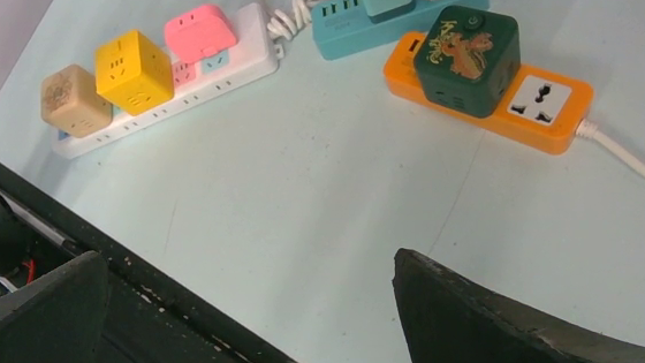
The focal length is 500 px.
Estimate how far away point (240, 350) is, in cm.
45.6
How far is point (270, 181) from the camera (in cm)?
49.4
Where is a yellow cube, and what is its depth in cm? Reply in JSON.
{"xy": [134, 72], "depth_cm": 50.0}
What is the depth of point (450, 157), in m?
0.421
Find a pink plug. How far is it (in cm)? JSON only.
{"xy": [198, 33], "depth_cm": 50.0}
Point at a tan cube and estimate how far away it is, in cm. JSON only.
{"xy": [76, 110], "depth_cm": 53.7}
